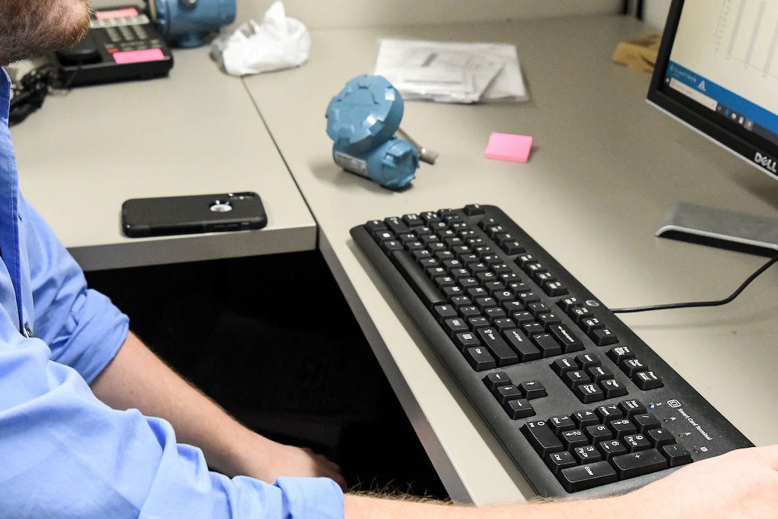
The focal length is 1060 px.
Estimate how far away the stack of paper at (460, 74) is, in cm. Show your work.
Edge pixels: (374, 69), (522, 76)
Physical size parallel to the image plane: about 22.2 cm
Apparent size = sqrt((522 - 374)^2 + (76 - 69)^2) = 148 px
Distance from the camera = focal length * physical size / apparent size = 1060 * 22.2 / 148 = 159.0 cm
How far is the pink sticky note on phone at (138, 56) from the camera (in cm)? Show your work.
Edge pixels: (112, 57), (163, 54)
Physical size parallel to the image plane: about 7.5 cm
Apparent size = sqrt((163 - 112)^2 + (57 - 54)^2) = 51 px
Distance from the camera = focal length * physical size / apparent size = 1060 * 7.5 / 51 = 155.9 cm
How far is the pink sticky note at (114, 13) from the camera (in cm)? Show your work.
Edge pixels: (94, 15), (138, 10)
Physical size parallel to the image plane: about 6.9 cm
Apparent size = sqrt((138 - 94)^2 + (15 - 10)^2) = 44 px
Distance from the camera = focal length * physical size / apparent size = 1060 * 6.9 / 44 = 166.2 cm
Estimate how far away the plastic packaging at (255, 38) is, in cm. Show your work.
Edge pixels: (225, 71), (303, 24)
Physical size parallel to the image plane: about 14.2 cm
Apparent size = sqrt((303 - 225)^2 + (71 - 24)^2) = 91 px
Distance from the camera = focal length * physical size / apparent size = 1060 * 14.2 / 91 = 165.4 cm
